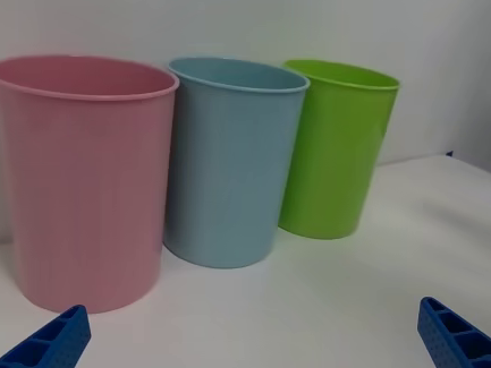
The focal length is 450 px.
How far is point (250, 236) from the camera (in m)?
0.534
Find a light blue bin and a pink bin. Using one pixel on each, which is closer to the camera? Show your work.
Light blue bin: pixel (234, 157), depth ~ 47.8 cm
Pink bin: pixel (85, 176), depth ~ 38.2 cm
Depths: 38.2 < 47.8
Closer to the camera: pink bin
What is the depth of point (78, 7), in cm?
47.9
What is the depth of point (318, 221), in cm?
62.5
